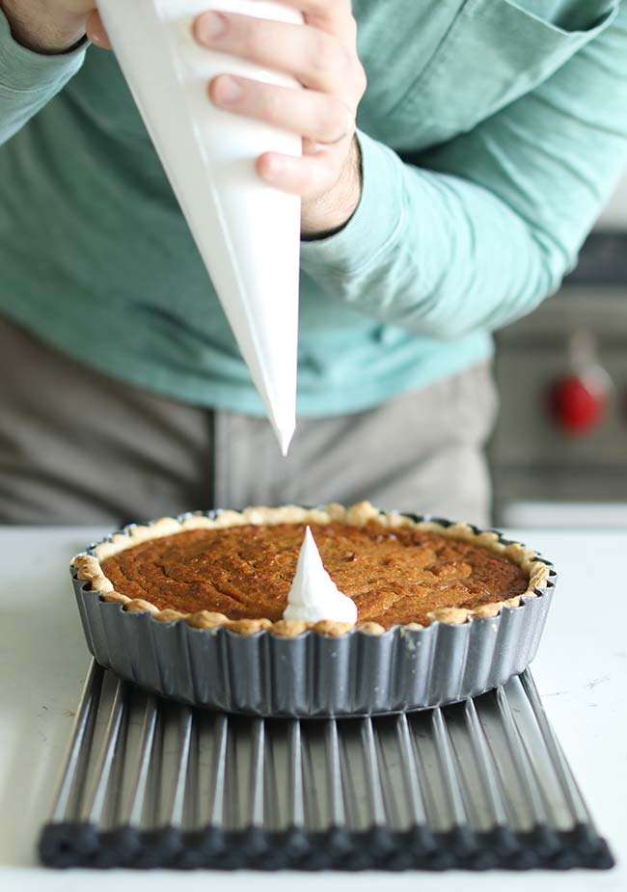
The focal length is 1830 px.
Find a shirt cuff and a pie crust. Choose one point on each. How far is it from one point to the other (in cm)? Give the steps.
Shirt cuff: at (365, 219), depth ~ 101.8 cm
Pie crust: at (296, 513), depth ~ 110.4 cm
Gap in the image plane ~ 17.1 cm
Depth gap = 110.4 - 101.8 = 8.6 cm
Straight-line distance = sqrt(gap in the image plane**2 + depth gap**2) = sqrt(17.1**2 + 8.6**2) = 19.1 cm
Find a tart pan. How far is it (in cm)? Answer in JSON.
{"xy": [314, 655], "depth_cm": 86.5}
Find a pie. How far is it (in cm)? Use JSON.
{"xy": [266, 568], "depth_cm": 96.7}
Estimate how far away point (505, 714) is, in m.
0.905
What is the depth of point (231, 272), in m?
0.874
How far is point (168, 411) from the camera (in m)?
1.326
